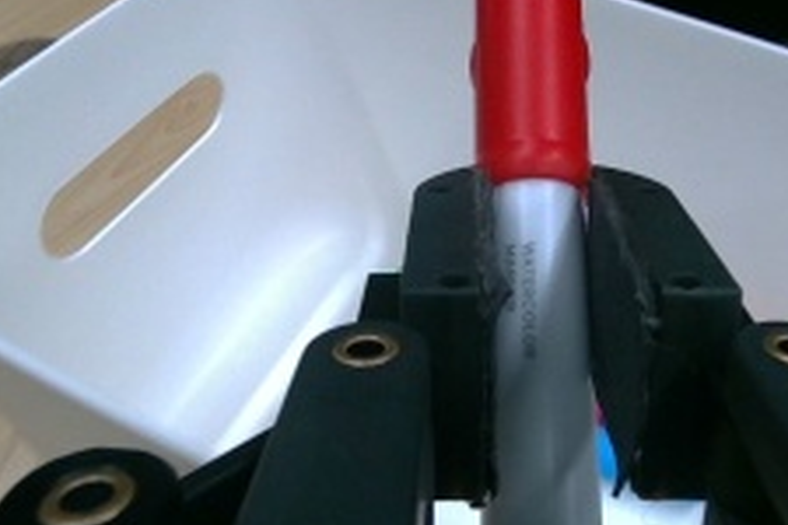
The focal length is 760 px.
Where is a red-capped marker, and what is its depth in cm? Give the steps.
Position in the image: (530, 68)
Endpoints: (474, 50), (586, 50)
Span in the image = 586 - 474 = 112 px
Physical span ~ 1.9 cm
Depth = focal length * physical span / span in the image = 760 * 1.9 / 112 = 12.9 cm
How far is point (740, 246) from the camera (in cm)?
27.2
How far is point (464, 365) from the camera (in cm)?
8.4
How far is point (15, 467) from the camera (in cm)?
27.2
